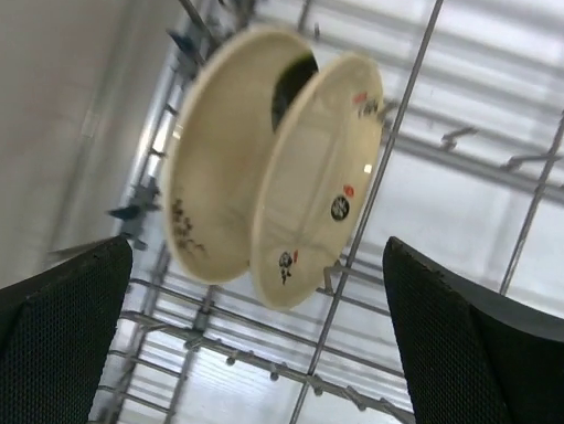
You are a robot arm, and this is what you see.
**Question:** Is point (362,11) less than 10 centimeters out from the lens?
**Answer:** no

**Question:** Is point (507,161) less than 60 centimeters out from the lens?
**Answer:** yes

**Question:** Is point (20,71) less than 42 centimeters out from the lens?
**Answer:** yes

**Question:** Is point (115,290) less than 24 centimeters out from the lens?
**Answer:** yes

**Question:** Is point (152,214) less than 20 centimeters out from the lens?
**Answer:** no

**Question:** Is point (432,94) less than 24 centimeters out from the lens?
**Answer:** no

